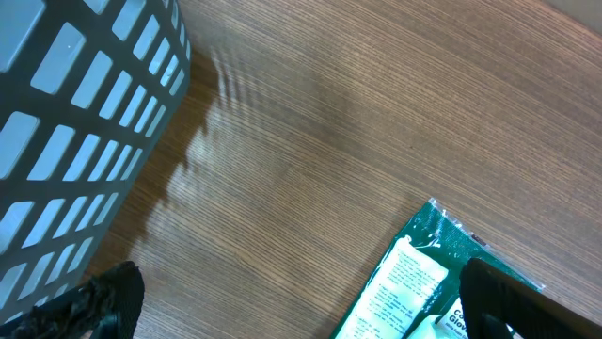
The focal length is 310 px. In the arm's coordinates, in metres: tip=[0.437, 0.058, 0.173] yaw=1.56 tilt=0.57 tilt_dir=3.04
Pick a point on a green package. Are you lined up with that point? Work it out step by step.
Green package: pixel (406, 306)
Going straight down, the gripper lands at: (287, 230)
Gap right in the picture ≈ 0.106 m
Gap up in the picture ≈ -0.065 m
Picture right, in the arm's axes = (cos(yaw), sin(yaw)) = (cos(1.56), sin(1.56)) = (0.011, 1.000)
Picture up, in the arm's axes = (-sin(yaw), cos(yaw)) = (-1.000, 0.011)
Move = gap right * picture right + gap up * picture up = 0.106 * (0.011, 1.000) + (-0.065) * (-1.000, 0.011) = (0.066, 0.105) m
Target = tip + move = (0.437, 0.058) + (0.066, 0.105) = (0.503, 0.163) m
Length of the move = sqrt(0.066^2 + 0.105^2) = 0.124 m
Lined up (within 0.02 m)? 0.124 >= 0.02, so no
